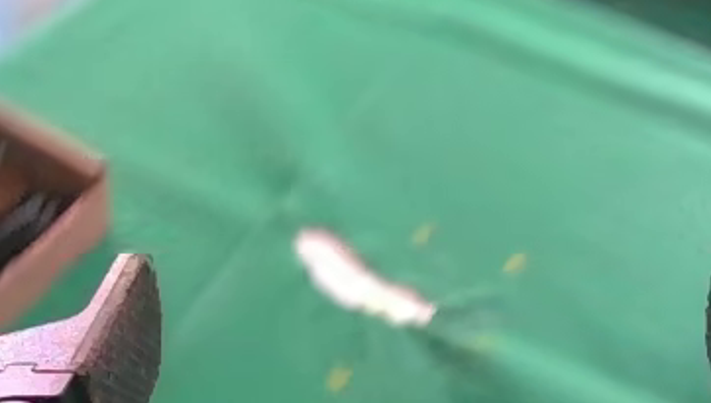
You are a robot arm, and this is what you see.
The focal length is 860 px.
The point at (240, 250) sits 531 mm from the camera.
The distance between the camera and the point at (672, 164) comes out to 649 mm.
Measured from the camera, the point at (207, 36) is 680 mm away.
The depth at the point at (499, 140) is 641 mm.
Subtracting the depth of the point at (391, 331) from that of the point at (81, 6) gives 177 mm.
The segment joining the point at (207, 36) and the point at (81, 6) has a length of 101 mm.
The point at (199, 91) appears at a camera distance of 632 mm.
